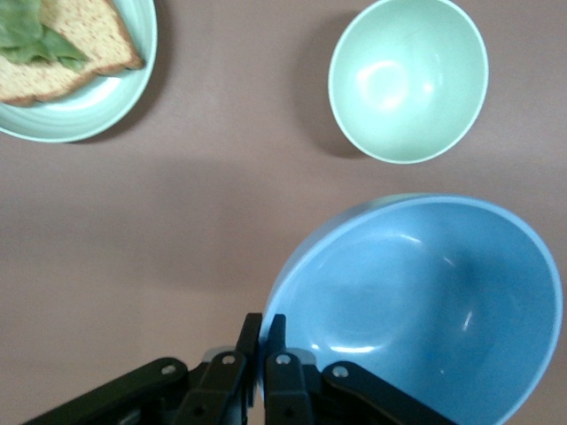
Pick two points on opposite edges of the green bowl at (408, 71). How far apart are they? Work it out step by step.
Actual size: about 13.4 cm
Edge pixels: (329, 81), (487, 81)
Size in the image = 487 - 329 = 158 px
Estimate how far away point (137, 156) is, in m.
0.339
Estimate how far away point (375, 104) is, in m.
0.333
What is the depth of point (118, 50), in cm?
29.3
